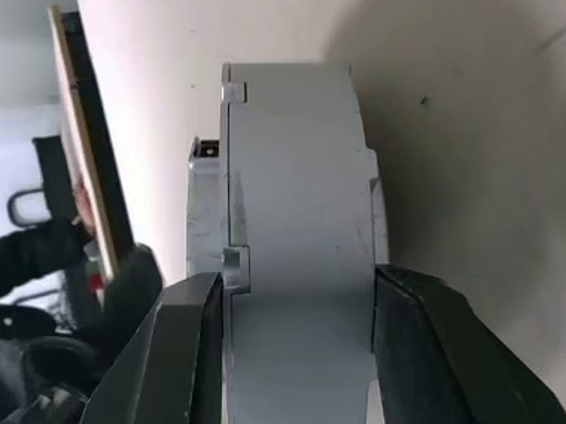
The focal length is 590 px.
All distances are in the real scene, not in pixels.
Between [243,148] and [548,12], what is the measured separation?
53mm

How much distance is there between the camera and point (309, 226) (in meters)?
0.10

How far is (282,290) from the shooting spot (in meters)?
0.10

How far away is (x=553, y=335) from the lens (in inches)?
4.26

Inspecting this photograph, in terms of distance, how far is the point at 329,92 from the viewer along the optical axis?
0.11 metres

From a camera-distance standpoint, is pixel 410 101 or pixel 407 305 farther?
pixel 410 101

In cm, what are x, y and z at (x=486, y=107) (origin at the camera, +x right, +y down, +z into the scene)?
(3.6, -1.9, 10.9)

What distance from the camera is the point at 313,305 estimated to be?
96mm

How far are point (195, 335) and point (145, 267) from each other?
14.2 centimetres

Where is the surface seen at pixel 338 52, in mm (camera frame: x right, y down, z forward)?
(14, -40, 151)

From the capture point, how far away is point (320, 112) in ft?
0.35

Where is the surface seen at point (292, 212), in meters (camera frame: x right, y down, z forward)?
(0.002, 0.000, 0.097)

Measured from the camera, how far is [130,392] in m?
0.07

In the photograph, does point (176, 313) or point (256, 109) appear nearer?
point (176, 313)

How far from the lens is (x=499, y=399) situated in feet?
0.22

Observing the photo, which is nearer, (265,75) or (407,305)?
(407,305)

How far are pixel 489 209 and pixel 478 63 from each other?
2.7 centimetres

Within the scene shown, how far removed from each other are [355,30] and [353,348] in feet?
0.26

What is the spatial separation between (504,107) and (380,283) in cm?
3.9

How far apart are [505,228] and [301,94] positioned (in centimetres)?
4.5

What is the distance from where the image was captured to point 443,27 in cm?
11.5
